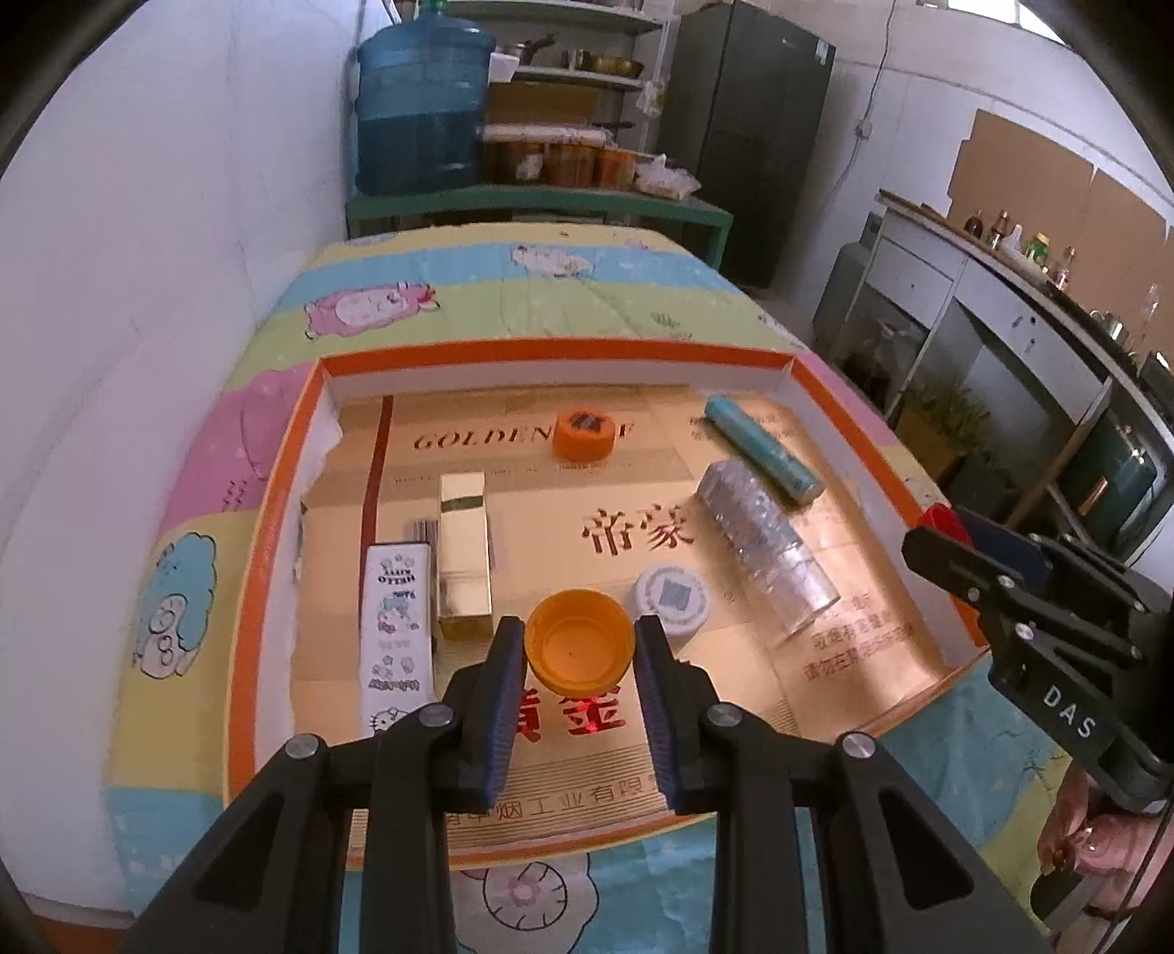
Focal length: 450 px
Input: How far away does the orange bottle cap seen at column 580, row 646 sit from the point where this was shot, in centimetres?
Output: Looks like 11.7 cm.
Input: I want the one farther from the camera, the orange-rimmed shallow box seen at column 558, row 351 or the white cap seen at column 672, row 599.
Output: The orange-rimmed shallow box lies farther out.
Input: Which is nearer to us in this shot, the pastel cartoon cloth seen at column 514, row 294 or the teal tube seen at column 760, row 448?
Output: That would be the teal tube.
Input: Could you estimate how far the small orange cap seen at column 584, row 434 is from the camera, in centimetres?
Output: Roughly 21.0 cm from the viewpoint.
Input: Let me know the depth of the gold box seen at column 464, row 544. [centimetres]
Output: Looks like 15.3 cm.
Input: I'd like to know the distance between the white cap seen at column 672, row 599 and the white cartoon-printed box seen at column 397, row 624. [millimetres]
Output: 96 mm or so.
